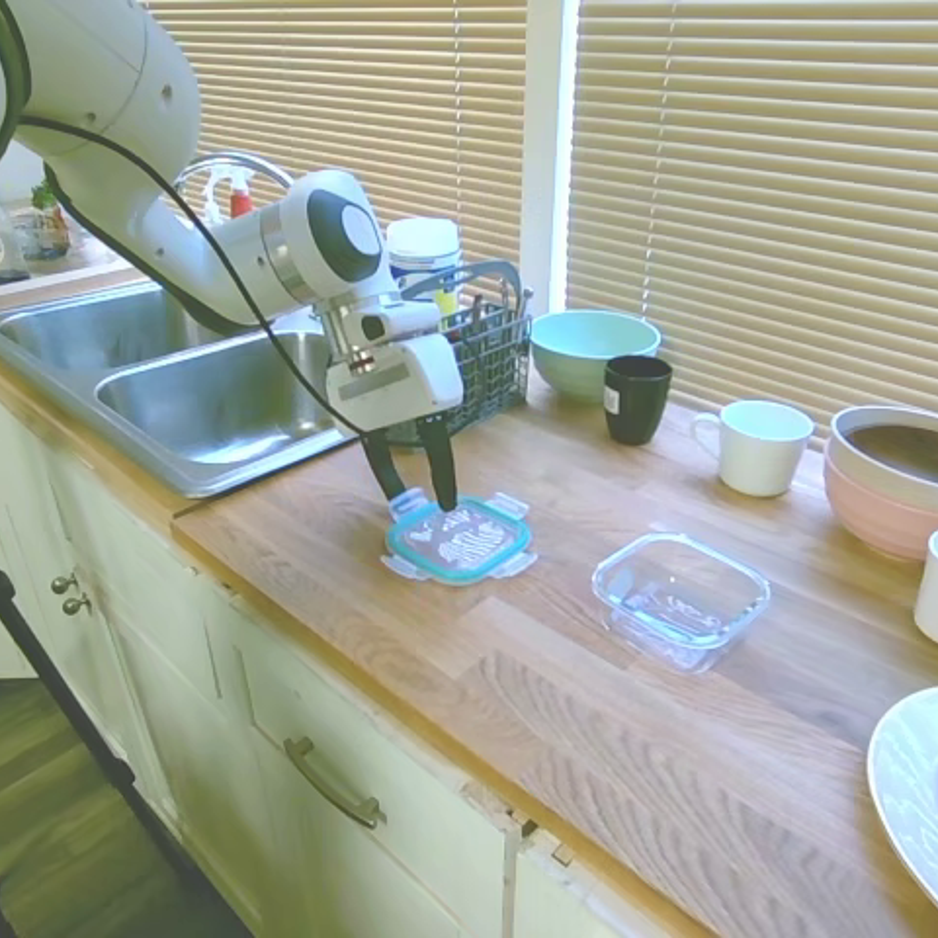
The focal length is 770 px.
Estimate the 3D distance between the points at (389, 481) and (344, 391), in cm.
11.0
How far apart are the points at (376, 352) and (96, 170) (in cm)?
31.2
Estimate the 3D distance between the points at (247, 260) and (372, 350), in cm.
14.3
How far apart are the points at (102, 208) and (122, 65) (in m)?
0.121
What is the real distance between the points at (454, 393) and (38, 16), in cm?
42.3
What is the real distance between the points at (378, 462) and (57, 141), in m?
0.456
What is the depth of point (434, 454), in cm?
75.8
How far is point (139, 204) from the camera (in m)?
0.522
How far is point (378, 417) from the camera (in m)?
0.797
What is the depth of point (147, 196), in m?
0.513
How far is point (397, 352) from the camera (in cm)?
72.9
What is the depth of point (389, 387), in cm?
76.4
